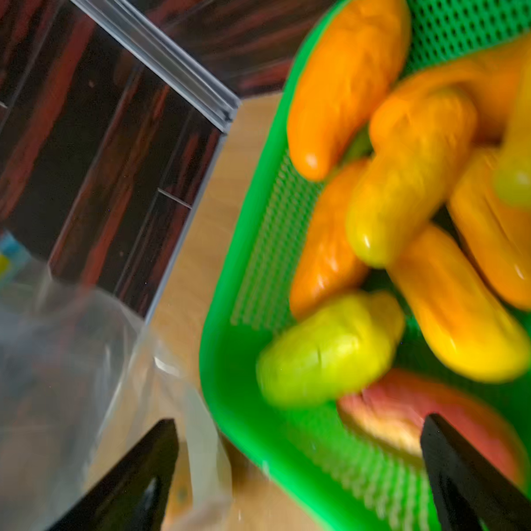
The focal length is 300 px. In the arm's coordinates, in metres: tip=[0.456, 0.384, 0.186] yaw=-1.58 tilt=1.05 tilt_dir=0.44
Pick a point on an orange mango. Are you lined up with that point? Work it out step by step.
Orange mango: pixel (355, 61)
Spot straight below the gripper: (410, 424)
Error right in the picture: about 0.014 m (as if seen from straight overhead; perspective puts the point's pixel left of the landing spot)
Error up in the picture: about 0.235 m
Picture right, in the arm's axes = (cos(yaw), sin(yaw)) = (cos(-1.58), sin(-1.58)) = (-0.009, -1.000)
Picture up, in the arm's axes = (-sin(yaw), cos(yaw)) = (1.000, -0.009)
Move = error right * picture right + error up * picture up = 0.014 * (-0.009, -1.000) + 0.235 * (1.000, -0.009) = (0.235, -0.016) m
New position = tip + move = (0.456, 0.384) + (0.235, -0.016) = (0.691, 0.368) m
Distance to move = sqrt(0.235^2 + (-0.016)^2) = 0.236 m
Lined up (within 0.02 m)? 0.236 >= 0.02, so no
